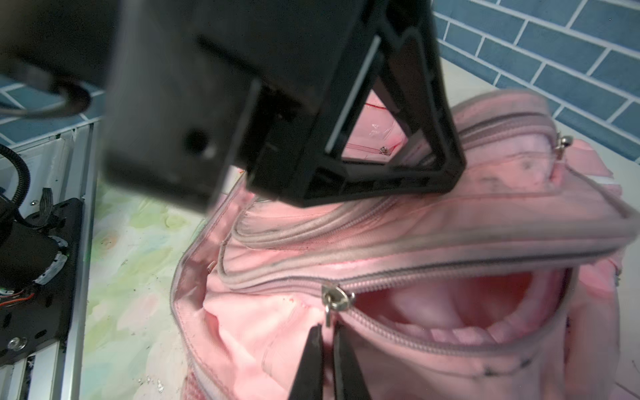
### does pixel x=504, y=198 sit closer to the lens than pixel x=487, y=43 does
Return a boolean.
true

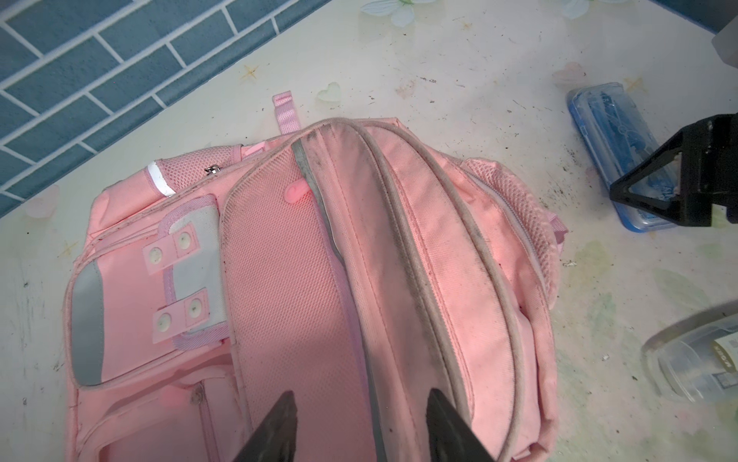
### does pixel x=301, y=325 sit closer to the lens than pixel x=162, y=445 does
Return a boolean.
true

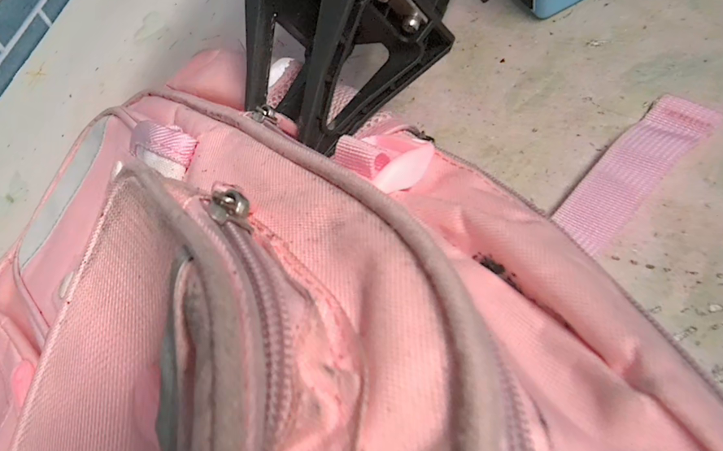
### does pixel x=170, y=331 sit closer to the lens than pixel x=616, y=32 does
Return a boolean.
true

